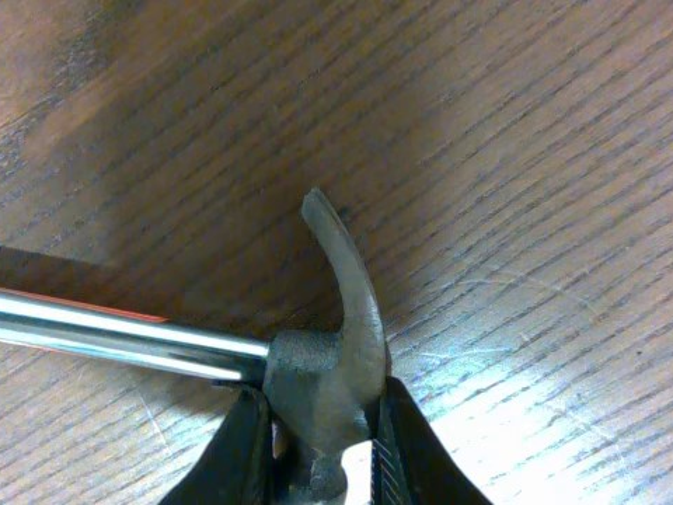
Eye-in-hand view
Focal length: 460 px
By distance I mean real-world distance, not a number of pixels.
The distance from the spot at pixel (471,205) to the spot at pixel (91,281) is 0.079 metres.
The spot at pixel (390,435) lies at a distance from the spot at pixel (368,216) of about 0.040 metres.
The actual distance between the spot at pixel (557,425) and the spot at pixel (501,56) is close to 0.078 metres.
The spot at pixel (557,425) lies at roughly 0.102 metres from the camera.
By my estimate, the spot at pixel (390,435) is 0.073 metres from the camera.
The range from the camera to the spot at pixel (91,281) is 0.092 metres.
